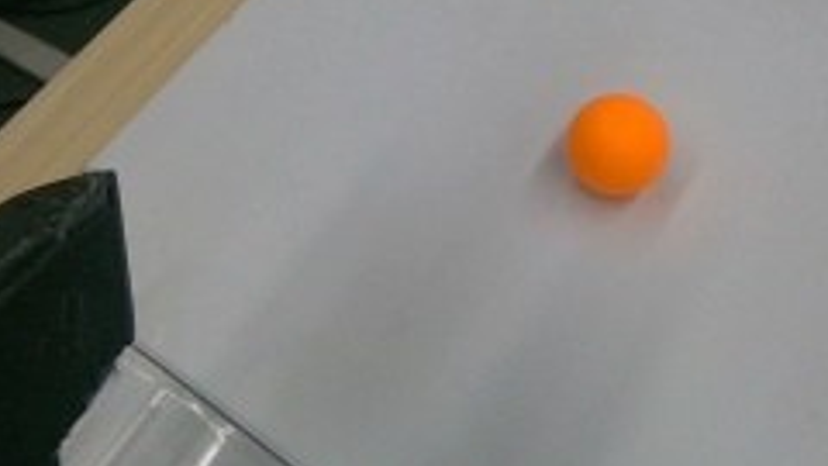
Prompt: Give your best guess for how wide the ball is.
[A] 6 centimetres
[B] 4 centimetres
[C] 3 centimetres
[D] 9 centimetres
Response: B

Prompt: If I'm looking through this camera, how far away is the ball?
[A] 123 centimetres
[B] 28 centimetres
[C] 14 centimetres
[D] 59 centimetres
Response: B

